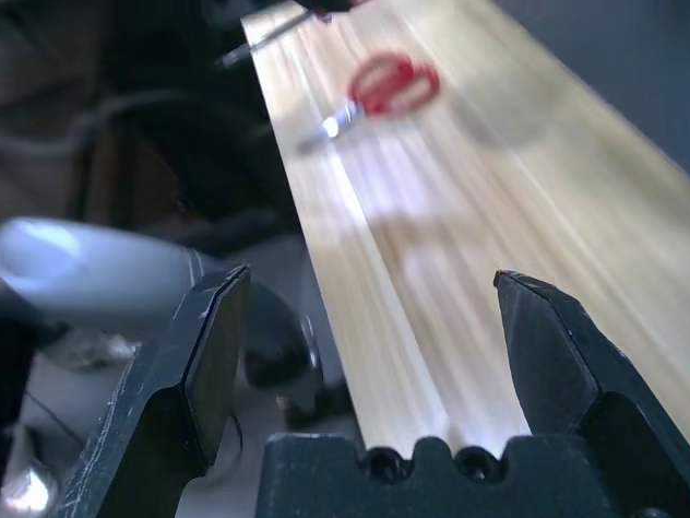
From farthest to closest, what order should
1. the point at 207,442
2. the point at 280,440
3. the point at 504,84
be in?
the point at 504,84 → the point at 207,442 → the point at 280,440

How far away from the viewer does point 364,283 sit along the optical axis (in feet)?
1.09

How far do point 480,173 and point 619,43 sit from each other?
0.15m

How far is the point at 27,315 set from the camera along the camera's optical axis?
1.110ft

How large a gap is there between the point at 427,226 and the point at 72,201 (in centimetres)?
138.1

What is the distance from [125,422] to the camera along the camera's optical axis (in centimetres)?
6.9

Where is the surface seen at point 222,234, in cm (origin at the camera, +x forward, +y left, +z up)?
(110.3, 31.7, 6.2)

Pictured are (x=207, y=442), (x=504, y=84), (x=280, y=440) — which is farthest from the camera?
(x=504, y=84)

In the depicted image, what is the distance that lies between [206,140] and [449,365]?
0.87m

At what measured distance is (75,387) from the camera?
1.11 metres

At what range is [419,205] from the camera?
0.36 metres

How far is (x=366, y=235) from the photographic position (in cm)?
35.6

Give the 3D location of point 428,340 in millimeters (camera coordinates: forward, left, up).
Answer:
(298, -57, -56)

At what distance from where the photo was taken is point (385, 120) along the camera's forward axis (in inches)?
16.93

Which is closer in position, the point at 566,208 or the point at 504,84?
the point at 566,208

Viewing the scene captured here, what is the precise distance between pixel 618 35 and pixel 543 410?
1.236 feet

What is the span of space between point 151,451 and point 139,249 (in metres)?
0.36

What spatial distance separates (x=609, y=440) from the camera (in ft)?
0.26

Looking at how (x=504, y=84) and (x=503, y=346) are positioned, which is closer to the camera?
(x=503, y=346)

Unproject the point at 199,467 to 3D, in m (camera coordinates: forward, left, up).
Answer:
(0.088, 0.030, -0.043)

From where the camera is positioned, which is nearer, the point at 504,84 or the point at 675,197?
the point at 675,197

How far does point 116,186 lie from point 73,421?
74.8cm

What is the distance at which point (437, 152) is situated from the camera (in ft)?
1.29
